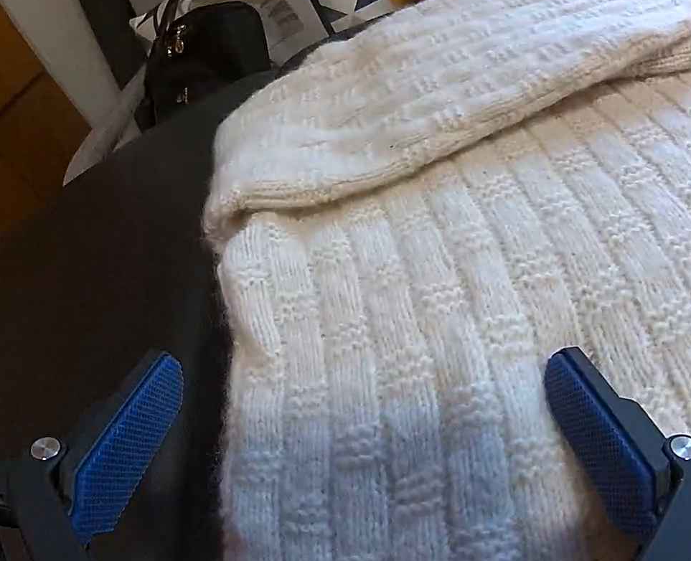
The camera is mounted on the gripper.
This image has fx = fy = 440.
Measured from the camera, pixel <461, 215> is 0.154 m away.
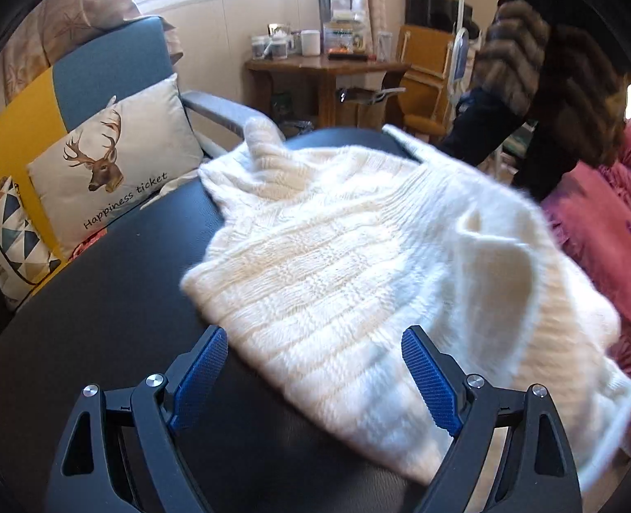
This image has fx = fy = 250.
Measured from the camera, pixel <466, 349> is 0.124 m away.
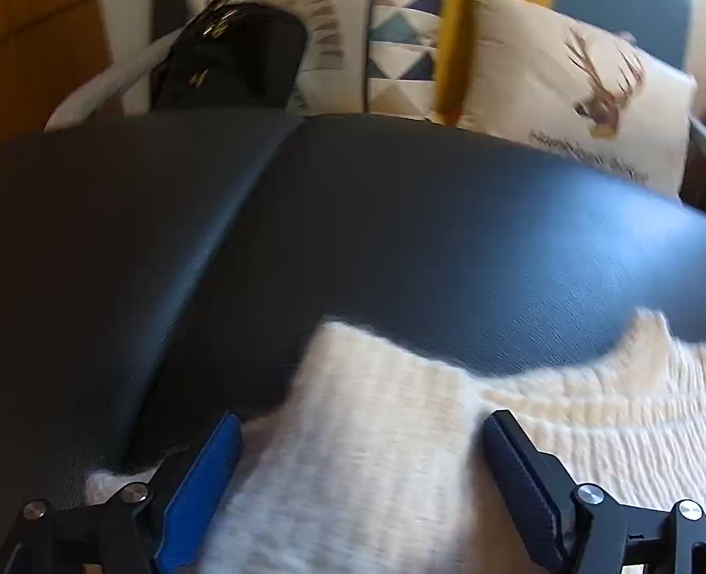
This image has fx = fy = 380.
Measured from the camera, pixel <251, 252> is 0.203 m away.
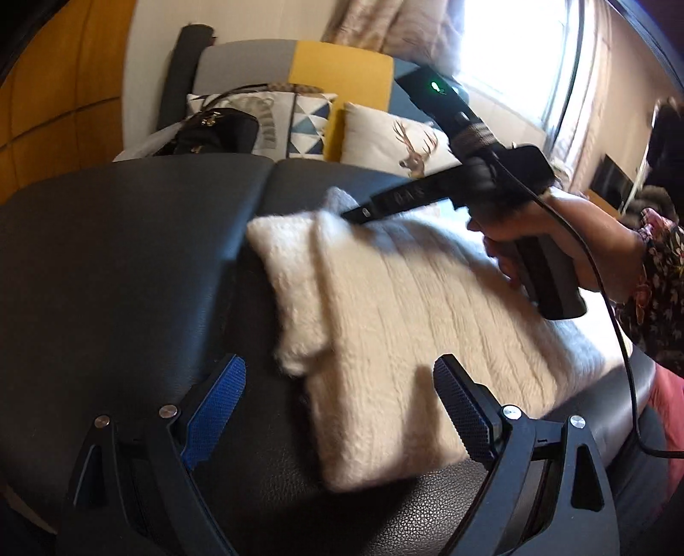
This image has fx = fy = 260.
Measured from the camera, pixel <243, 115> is 0.613 m away.
